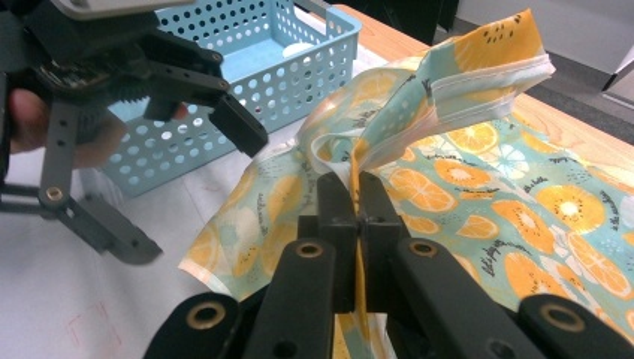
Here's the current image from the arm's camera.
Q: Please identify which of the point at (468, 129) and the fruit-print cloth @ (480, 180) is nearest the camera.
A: the fruit-print cloth @ (480, 180)
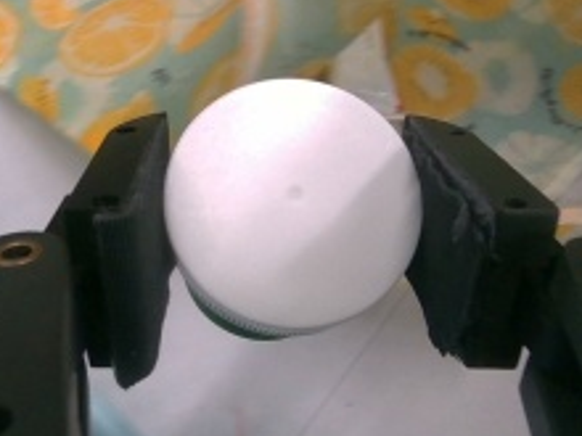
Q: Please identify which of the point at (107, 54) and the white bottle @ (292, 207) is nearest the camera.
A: the white bottle @ (292, 207)
